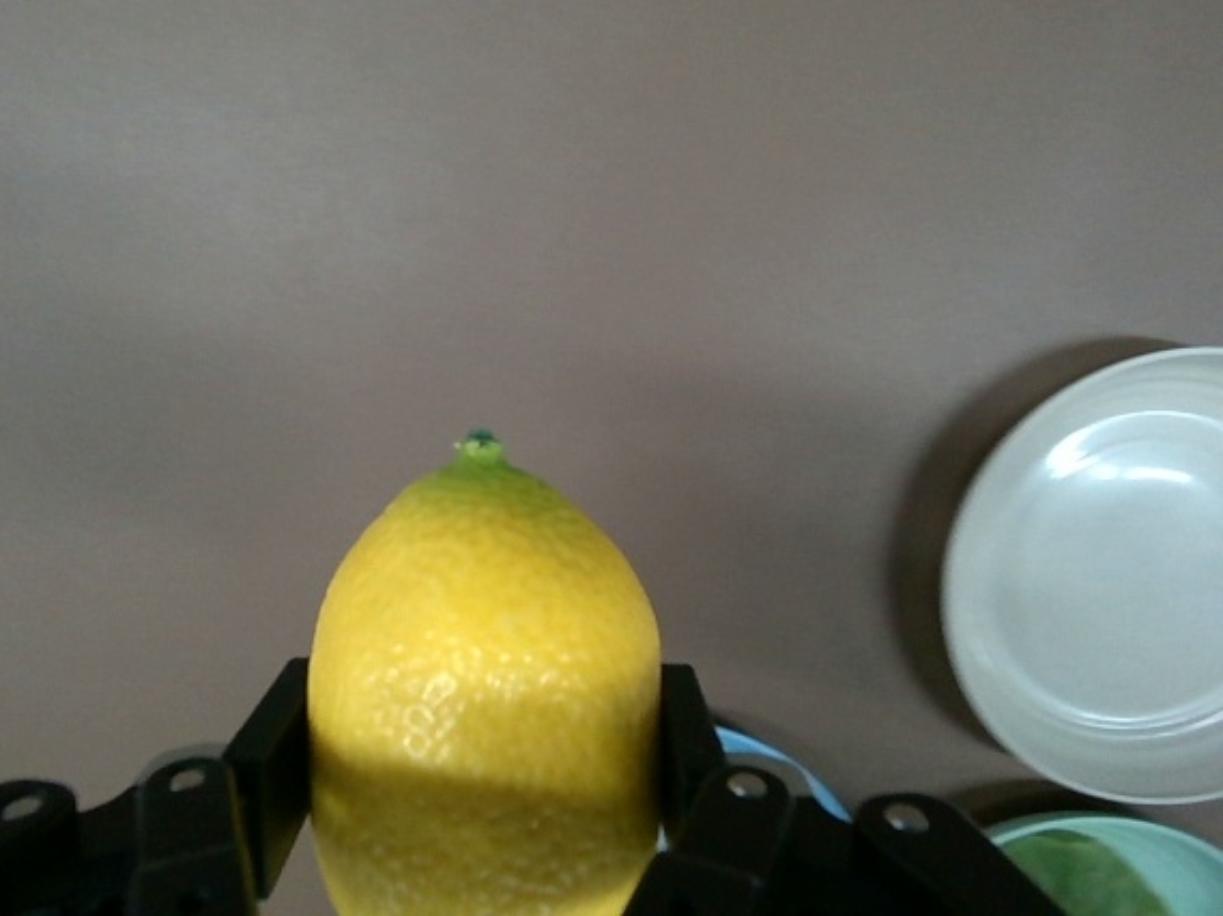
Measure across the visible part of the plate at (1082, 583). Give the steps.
Actual size: about 17.9 cm
Edge pixels: (1082, 379), (1082, 790)
Size in pixels = 790 - 379 = 411 px
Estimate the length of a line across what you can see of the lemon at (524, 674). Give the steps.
Actual size: about 5.6 cm
Edge pixels: (310, 674), (658, 674)
Size in pixels = 658 - 310 = 348 px
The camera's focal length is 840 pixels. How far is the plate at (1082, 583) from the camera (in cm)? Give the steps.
Distance = focal length * actual size / size in pixels = 840 * 17.9 / 411 = 36.6 cm
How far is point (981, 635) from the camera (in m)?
0.35
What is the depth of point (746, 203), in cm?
34.8
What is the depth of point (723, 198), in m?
0.35
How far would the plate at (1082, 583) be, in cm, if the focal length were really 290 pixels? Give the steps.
Distance = focal length * actual size / size in pixels = 290 * 17.9 / 411 = 12.6 cm
